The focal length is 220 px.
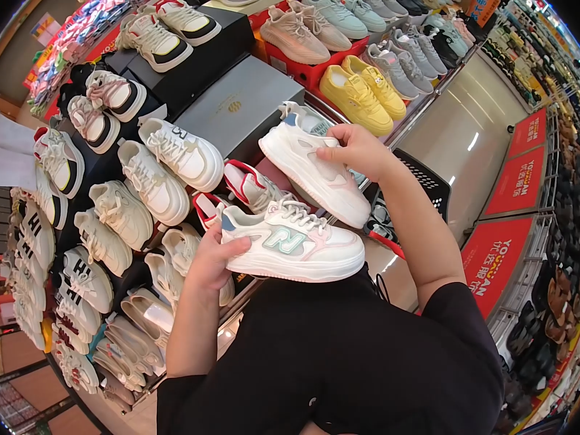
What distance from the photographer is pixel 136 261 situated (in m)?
0.500

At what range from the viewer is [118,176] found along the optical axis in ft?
1.600

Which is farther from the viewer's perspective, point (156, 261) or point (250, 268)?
point (156, 261)

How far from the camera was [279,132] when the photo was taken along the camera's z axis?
0.347m

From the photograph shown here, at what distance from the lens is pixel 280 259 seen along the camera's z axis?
319 mm

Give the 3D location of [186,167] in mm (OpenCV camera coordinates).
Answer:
(-216, -106, 424)

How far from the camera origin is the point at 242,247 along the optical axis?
32.1 centimetres

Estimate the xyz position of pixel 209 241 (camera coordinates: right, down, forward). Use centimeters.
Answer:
(-13.0, 3.8, 34.2)

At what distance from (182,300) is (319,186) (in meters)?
0.295

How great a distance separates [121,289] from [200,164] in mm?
426

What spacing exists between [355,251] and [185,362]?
34.7 centimetres

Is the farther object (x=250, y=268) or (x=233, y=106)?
(x=233, y=106)

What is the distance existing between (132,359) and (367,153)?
908 mm

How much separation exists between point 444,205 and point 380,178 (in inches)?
34.00

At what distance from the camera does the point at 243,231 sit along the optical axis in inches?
12.81

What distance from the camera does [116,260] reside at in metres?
0.408

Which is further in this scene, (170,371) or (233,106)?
(233,106)

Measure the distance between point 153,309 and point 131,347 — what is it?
9.24 inches

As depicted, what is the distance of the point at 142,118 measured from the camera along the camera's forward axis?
16.58 inches

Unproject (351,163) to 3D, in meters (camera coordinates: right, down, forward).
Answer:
(0.095, -0.084, 0.329)

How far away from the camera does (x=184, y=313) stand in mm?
312
